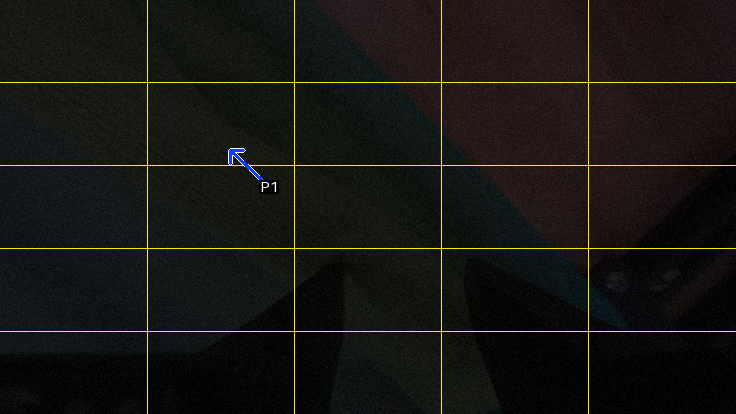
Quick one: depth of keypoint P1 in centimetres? 10.8
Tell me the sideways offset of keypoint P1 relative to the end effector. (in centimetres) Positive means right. -5.1
